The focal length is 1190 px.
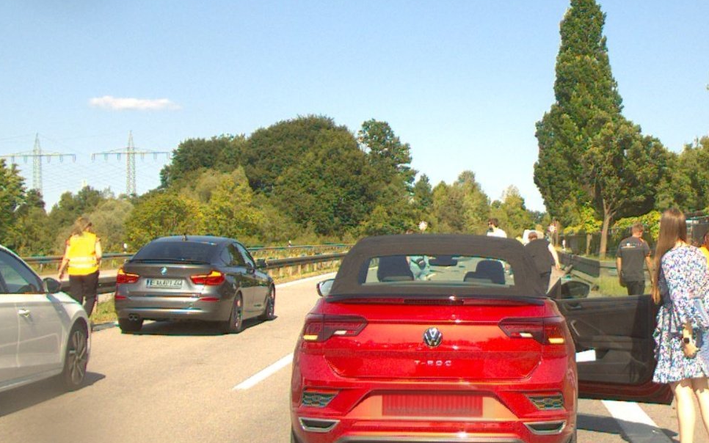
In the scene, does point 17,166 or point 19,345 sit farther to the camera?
point 17,166

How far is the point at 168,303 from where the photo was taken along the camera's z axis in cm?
1806

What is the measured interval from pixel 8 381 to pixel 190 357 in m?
5.34

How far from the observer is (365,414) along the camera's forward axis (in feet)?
22.3

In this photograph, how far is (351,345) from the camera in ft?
22.7

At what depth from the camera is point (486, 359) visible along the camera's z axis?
679 centimetres

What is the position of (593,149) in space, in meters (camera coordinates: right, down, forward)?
(10.70, -3.07, 52.49)

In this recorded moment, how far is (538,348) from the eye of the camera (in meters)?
6.83

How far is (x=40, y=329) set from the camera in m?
11.0

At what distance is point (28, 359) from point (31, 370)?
0.09m

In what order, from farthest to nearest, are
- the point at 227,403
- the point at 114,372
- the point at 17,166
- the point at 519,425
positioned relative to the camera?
the point at 17,166
the point at 114,372
the point at 227,403
the point at 519,425

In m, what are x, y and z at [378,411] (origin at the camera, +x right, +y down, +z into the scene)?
(0.14, 1.04, 6.82)

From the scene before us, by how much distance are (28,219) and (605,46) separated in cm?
3645

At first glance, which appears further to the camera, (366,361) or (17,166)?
(17,166)

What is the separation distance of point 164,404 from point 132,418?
0.89 metres

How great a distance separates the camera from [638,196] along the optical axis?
5229cm

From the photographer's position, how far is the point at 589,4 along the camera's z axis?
64.1 m

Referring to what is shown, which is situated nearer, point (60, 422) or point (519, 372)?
point (519, 372)

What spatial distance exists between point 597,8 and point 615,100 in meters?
4.92

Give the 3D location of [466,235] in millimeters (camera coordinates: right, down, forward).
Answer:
(764, 89, 8045)

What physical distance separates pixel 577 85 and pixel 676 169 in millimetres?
13401

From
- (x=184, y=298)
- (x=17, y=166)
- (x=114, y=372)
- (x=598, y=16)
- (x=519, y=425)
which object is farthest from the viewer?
(x=17, y=166)

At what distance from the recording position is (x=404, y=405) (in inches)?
268
